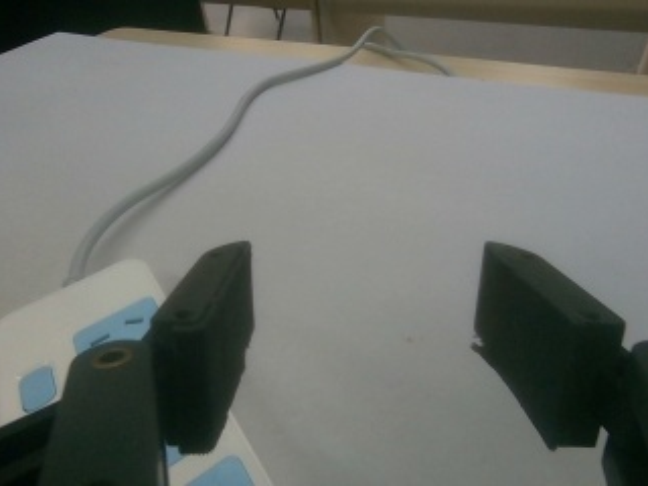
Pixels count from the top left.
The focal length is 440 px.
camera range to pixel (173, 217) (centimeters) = 27.0
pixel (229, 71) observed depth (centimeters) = 43.0
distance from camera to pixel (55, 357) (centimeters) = 16.9
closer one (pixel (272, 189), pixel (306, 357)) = pixel (306, 357)
